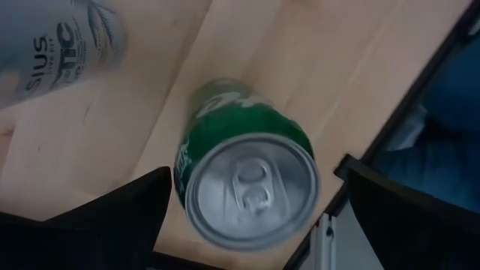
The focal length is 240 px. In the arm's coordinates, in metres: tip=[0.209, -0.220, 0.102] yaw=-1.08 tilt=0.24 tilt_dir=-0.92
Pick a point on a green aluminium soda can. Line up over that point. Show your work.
Green aluminium soda can: pixel (247, 178)
Where the gripper would land: (264, 179)
Error right in the image ≈ -0.011 m
Error up in the image ≈ 0.009 m
Image right, in the arm's axes = (cos(yaw), sin(yaw)) = (cos(-1.08), sin(-1.08)) = (0.471, -0.882)
Image up, in the arm's axes = (-sin(yaw), cos(yaw)) = (0.882, 0.471)
Move = error right × image right + error up × image up = -0.011 × (0.471, -0.882) + 0.009 × (0.882, 0.471) = (0.003, 0.014) m
Goal = tip + move = (0.209, -0.220) + (0.003, 0.014) = (0.212, -0.206) m
Distance to move = √(0.003² + 0.014²) = 0.014 m
Lined up to begin with (within 0.02 m)? 0.014 < 0.02, so yes
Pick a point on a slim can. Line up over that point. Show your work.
Slim can: pixel (62, 40)
Where the gripper would land: (264, 179)
Error right in the image ≈ -0.082 m
Error up in the image ≈ 0.061 m
Image right, in the arm's axes = (cos(yaw), sin(yaw)) = (cos(-1.08), sin(-1.08)) = (0.471, -0.882)
Image up, in the arm's axes = (-sin(yaw), cos(yaw)) = (0.882, 0.471)
Move = error right × image right + error up × image up = -0.082 × (0.471, -0.882) + 0.061 × (0.882, 0.471) = (0.015, 0.101) m
Goal = tip + move = (0.209, -0.220) + (0.015, 0.101) = (0.224, -0.119) m
Distance to move = √(0.015² + 0.101²) = 0.102 m
Lined up to begin with (within 0.02 m)? 0.102 ≥ 0.02, so no
